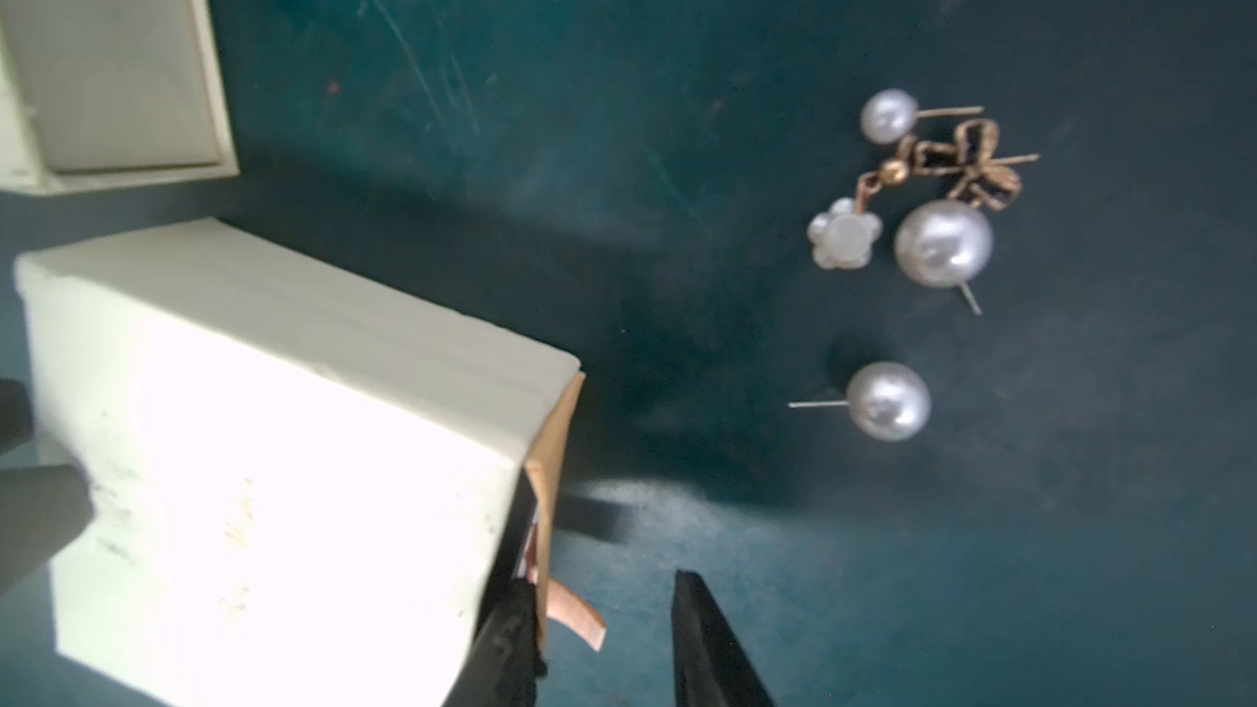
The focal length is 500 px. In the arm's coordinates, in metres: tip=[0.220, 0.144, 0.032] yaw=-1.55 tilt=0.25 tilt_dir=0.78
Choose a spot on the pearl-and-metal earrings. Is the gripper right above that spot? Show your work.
Pearl-and-metal earrings: pixel (944, 244)
Spot straight below the gripper: (607, 519)
Error right in the picture ≈ 0.058 m
Error up in the picture ≈ 0.064 m
Picture right, in the arm's axes = (cos(yaw), sin(yaw)) = (cos(-1.55), sin(-1.55)) = (0.021, -1.000)
Picture up, in the arm's axes = (-sin(yaw), cos(yaw)) = (1.000, 0.021)
Move = error right * picture right + error up * picture up = 0.058 * (0.021, -1.000) + 0.064 * (1.000, 0.021) = (0.065, -0.057) m
New position = tip + move = (0.220, 0.144) + (0.065, -0.057) = (0.285, 0.087) m
Length of the move = sqrt(0.065^2 + (-0.057)^2) = 0.086 m
Lined up (within 0.02 m)? 0.086 >= 0.02, so no
